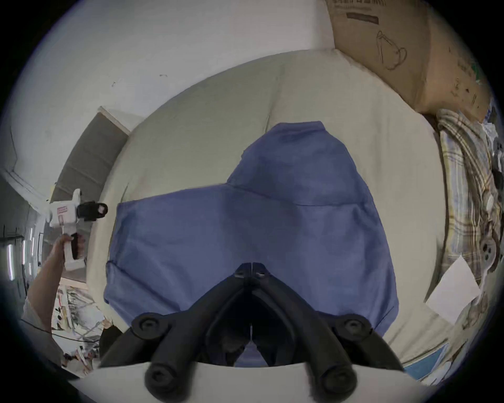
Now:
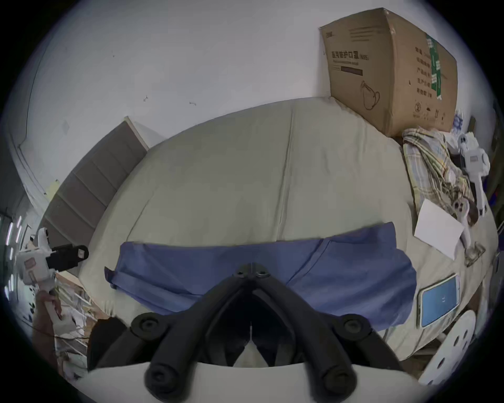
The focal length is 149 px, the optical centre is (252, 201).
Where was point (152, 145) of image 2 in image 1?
[132, 128]
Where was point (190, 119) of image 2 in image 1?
[165, 93]
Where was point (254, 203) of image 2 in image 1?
[205, 231]
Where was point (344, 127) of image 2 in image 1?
[356, 90]
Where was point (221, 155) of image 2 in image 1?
[182, 143]
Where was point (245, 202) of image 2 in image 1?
[195, 227]
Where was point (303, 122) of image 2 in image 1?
[295, 82]
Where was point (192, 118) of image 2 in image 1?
[166, 91]
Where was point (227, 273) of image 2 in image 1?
hidden
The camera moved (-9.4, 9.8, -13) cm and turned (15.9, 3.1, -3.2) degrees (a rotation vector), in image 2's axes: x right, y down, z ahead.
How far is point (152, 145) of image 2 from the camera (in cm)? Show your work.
Same point in image 1: (132, 128)
Lens distortion: too large to triangulate
Estimated depth ≈ 105.7 cm
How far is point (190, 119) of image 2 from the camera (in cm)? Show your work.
Same point in image 1: (165, 93)
Lens distortion: too large to triangulate
Estimated depth ≈ 91.6 cm
